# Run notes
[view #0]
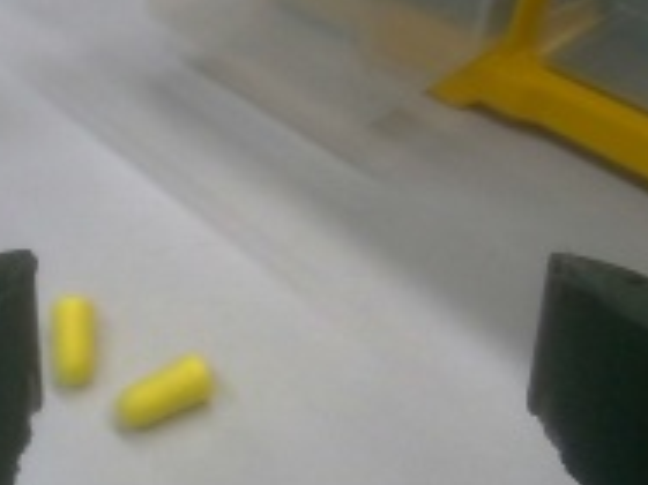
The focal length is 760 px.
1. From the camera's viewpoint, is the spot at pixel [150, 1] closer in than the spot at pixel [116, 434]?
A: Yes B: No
B: No
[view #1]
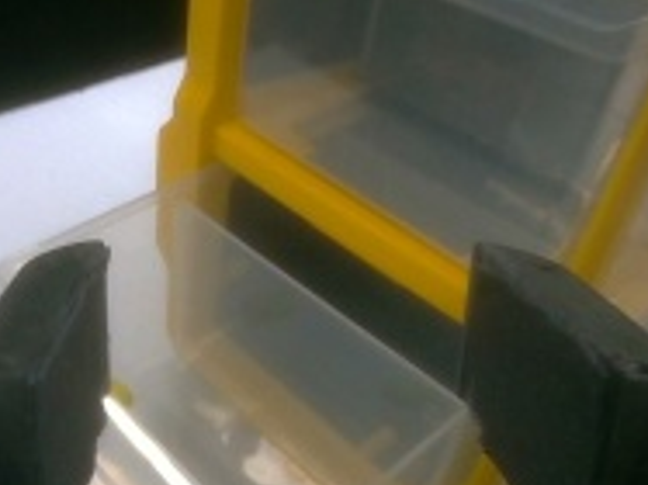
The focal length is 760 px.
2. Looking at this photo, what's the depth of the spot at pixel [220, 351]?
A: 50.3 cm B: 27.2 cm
B: 27.2 cm
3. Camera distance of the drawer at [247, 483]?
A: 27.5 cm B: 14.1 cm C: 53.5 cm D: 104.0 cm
A: 27.5 cm
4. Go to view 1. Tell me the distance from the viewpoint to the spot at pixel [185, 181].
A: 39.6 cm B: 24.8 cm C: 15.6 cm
B: 24.8 cm
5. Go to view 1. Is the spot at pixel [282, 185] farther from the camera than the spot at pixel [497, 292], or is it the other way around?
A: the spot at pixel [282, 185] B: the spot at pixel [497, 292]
A: the spot at pixel [282, 185]
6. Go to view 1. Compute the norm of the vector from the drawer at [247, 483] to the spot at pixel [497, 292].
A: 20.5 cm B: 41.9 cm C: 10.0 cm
A: 20.5 cm
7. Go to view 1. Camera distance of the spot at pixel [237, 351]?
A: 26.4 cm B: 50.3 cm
A: 26.4 cm
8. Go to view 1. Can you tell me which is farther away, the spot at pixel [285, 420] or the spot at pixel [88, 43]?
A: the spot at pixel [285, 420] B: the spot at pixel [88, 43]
B: the spot at pixel [88, 43]
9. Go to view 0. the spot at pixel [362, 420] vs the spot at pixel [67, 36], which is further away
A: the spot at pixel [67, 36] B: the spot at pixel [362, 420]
A: the spot at pixel [67, 36]
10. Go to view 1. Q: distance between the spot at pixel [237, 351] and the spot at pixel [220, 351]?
1.1 cm.
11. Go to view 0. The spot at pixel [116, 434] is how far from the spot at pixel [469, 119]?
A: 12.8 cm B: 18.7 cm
B: 18.7 cm
